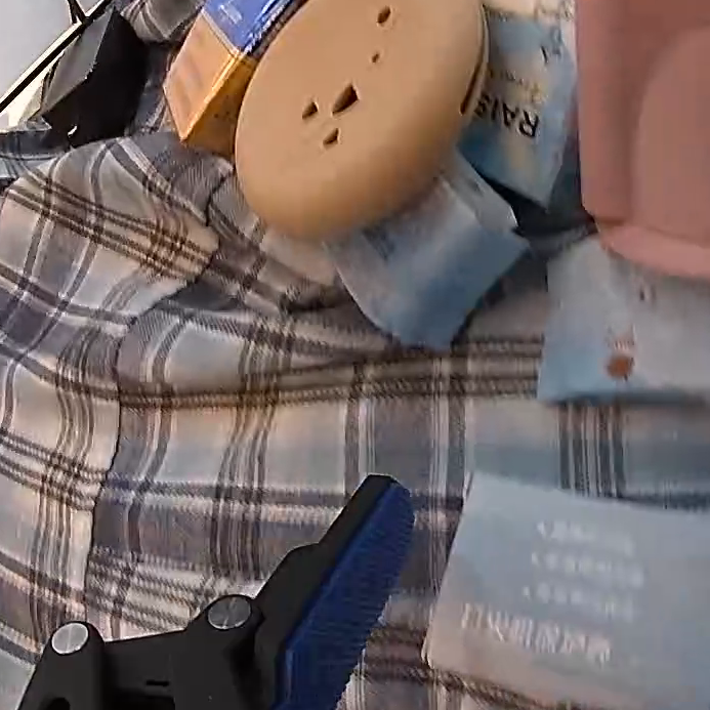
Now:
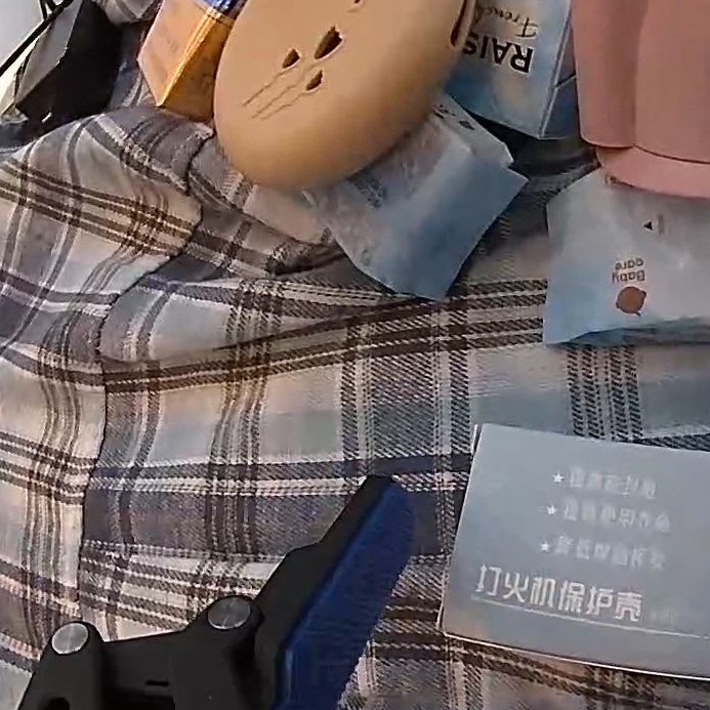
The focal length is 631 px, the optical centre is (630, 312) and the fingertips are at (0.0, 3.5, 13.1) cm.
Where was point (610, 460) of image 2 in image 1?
[591, 515]
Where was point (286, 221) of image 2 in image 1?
[299, 262]
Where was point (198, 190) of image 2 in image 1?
[217, 223]
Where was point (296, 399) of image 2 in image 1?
[303, 431]
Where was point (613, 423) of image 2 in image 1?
[598, 478]
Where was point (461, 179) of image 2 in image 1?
[466, 245]
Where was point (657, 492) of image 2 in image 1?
[633, 547]
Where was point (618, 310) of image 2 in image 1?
[608, 375]
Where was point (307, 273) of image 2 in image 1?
[318, 313]
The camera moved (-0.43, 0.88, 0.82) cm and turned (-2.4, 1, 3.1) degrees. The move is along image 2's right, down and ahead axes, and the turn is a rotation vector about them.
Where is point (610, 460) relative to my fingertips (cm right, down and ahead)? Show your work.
In image 1: (591, 515)
Lens distortion: too large to triangulate
Estimated depth ≈ 12.3 cm
Right of the camera = (x - centre x) · depth / focal length = (610 - 630) · 12.3 / 631 = -0.4 cm
Down from the camera = (y - centre y) · depth / focal length = (460 - 312) · 12.3 / 631 = 2.9 cm
From the fingertips = (right, down, depth) - fingertips = (-0.4, 2.9, 12.3) - (0.0, 3.5, 13.1) = (-0.4, -0.6, -0.8) cm
Between the fingers? yes
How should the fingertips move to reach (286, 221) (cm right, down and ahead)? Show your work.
In image 1: (299, 262)
Lens distortion: too large to triangulate
Estimated depth ≈ 15.2 cm
Right of the camera ≈ -9.4 cm
Down from the camera ≈ -2.5 cm
From the fingertips = (right, down, depth) - fingertips = (-9.4, -2.5, 15.2) - (0.0, 3.5, 13.1) = (-9.4, -6.0, 2.1) cm
Between the fingers? no
